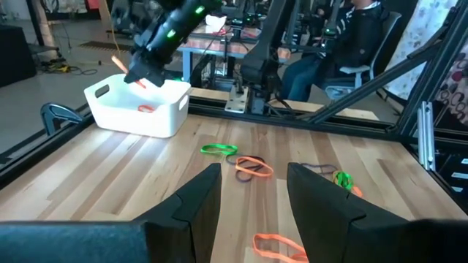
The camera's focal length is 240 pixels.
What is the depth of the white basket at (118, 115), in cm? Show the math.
Actual span ≈ 20.7 cm
Edges: (86, 98), (187, 111)
Span in pixels = √((187 − 86)² + (111 − 98)²) = 102 px
Depth = focal length × actual span / span in pixels = 240 × 20.7 / 102 = 48.7 cm
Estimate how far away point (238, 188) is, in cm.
39.2
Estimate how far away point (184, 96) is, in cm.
52.4
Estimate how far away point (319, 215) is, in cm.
7.5
